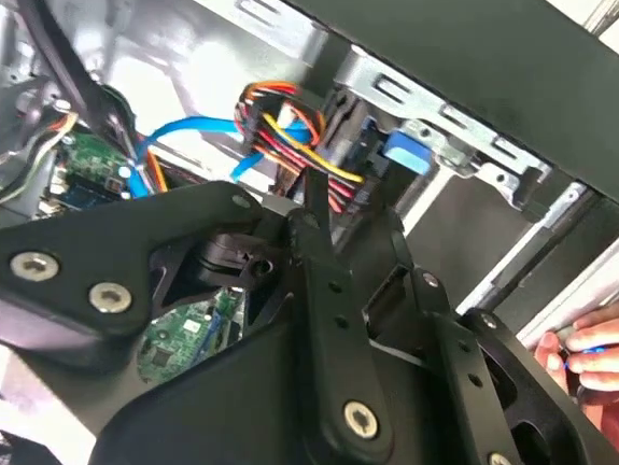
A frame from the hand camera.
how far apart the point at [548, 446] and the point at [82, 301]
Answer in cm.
Approx. 9.6 cm.
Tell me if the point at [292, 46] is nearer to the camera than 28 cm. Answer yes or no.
Yes.
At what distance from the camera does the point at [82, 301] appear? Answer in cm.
Approx. 6.6 cm.
